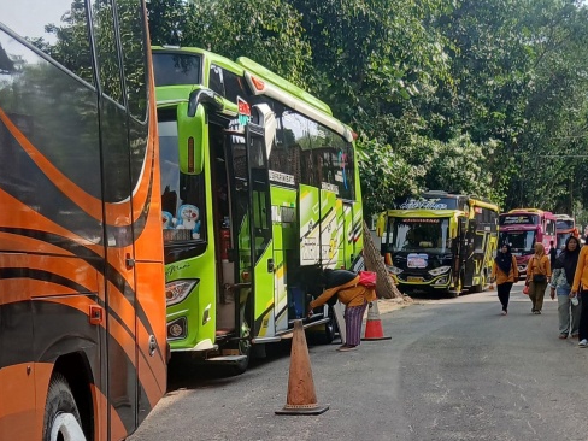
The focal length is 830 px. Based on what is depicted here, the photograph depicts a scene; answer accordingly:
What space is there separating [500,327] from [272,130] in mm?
6957

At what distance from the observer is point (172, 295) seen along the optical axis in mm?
8919

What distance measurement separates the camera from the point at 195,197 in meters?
9.08

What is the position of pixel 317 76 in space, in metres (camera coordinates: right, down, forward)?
(0.54, -3.29, 19.01)

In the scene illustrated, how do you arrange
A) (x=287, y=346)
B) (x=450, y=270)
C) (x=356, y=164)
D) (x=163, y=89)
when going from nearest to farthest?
(x=163, y=89)
(x=287, y=346)
(x=356, y=164)
(x=450, y=270)

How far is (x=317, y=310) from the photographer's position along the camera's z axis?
44.6 feet

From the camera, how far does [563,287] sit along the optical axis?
45.4 feet

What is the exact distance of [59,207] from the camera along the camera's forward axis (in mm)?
4228

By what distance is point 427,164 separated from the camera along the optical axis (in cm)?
2648

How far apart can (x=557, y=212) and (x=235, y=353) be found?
53.6 metres

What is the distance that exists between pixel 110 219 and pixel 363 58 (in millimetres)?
14813

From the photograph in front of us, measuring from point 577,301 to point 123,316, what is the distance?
9792mm

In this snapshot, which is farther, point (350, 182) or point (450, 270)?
point (450, 270)

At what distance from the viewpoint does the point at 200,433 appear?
278 inches

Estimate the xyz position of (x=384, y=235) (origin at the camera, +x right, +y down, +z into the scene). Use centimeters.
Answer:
(300, 50, 2738)

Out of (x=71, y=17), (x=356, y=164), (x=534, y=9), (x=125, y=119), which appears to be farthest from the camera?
(x=534, y=9)

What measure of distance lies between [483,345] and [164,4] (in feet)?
27.2

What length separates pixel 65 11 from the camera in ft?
15.4

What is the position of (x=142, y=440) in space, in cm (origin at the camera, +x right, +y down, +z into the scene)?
(-125, 182, 694)

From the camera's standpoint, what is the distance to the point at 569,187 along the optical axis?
53215mm

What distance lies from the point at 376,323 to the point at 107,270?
9.21 m

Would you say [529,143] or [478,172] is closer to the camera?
[478,172]

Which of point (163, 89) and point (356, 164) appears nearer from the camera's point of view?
point (163, 89)
